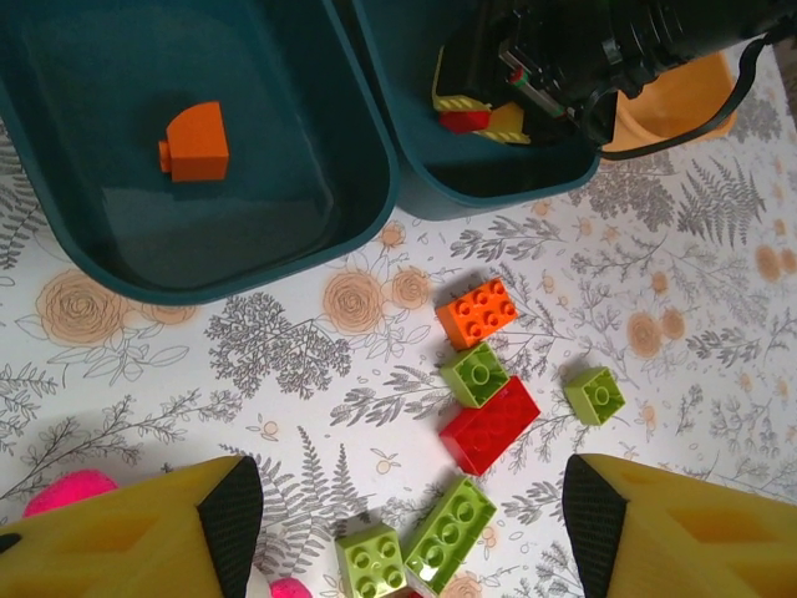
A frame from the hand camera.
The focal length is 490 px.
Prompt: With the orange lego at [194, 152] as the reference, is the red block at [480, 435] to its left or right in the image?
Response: right

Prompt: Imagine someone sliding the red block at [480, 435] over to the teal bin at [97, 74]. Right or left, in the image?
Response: left

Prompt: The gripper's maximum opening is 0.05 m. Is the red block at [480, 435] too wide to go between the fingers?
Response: nope

